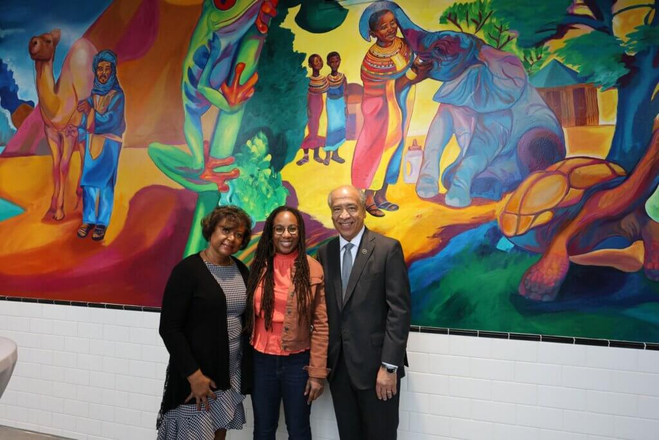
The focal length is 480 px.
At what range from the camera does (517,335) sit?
2607 mm

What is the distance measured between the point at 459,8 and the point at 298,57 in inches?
39.9

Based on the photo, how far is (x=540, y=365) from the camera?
8.45ft

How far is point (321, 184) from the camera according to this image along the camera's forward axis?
299cm

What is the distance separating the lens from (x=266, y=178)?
3.11 metres

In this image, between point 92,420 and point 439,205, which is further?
point 92,420

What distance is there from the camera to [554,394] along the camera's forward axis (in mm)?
2553

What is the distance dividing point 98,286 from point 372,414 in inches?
89.0

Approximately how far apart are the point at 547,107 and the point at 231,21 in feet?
6.79

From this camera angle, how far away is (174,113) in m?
3.32

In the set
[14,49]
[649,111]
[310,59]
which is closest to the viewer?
[649,111]

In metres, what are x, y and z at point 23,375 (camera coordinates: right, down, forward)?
(-2.35, 1.20, 3.68)

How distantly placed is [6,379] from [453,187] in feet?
7.29

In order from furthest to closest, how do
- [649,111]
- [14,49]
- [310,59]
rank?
[14,49], [310,59], [649,111]

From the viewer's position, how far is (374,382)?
2393mm

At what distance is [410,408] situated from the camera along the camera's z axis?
9.16 ft

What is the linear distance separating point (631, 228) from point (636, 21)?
1060 millimetres

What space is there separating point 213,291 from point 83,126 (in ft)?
6.38

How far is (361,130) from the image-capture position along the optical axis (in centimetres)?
290

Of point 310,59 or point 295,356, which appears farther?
point 310,59

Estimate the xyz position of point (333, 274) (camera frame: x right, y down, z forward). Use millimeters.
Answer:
(22, 288, 2545)

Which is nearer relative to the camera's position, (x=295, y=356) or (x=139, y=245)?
(x=295, y=356)

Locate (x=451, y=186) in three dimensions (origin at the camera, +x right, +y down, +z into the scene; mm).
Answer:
(696, -191, 2729)
